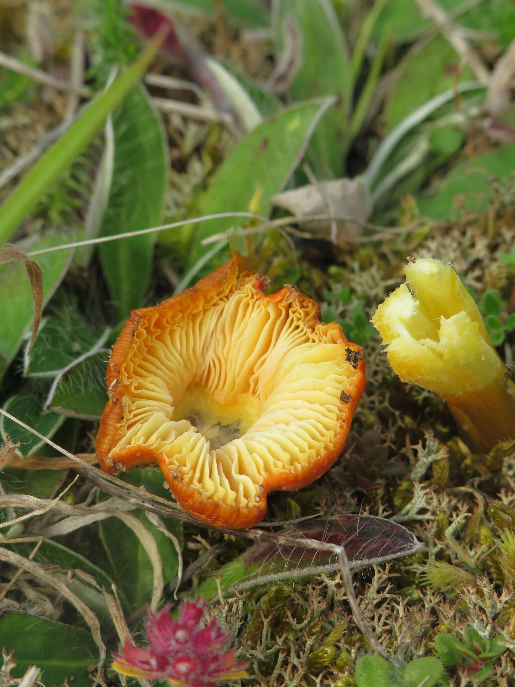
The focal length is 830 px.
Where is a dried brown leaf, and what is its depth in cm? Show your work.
Pixel: (329, 204)
Edges: (273, 196), (369, 214)
Size in the image = √((369 − 273)² + (214 − 196)²) = 98 px
Real size ≈ 1.5 cm
Distance from the camera = focal length × real size / size in the image = 830 × 1.5 / 98 = 12.7 cm
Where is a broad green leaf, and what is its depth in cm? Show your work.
Pixel: (134, 199)
Edges: (123, 317), (142, 88)
Size in the image = √((142 − 123)² + (317 − 88)²) = 230 px
Real size ≈ 3.7 cm
Distance from the camera = focal length × real size / size in the image = 830 × 3.7 / 230 = 13.4 cm
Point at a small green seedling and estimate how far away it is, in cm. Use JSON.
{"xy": [469, 652], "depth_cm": 9.4}
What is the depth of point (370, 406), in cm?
11.9
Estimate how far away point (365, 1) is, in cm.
15.9
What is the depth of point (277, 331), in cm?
10.8
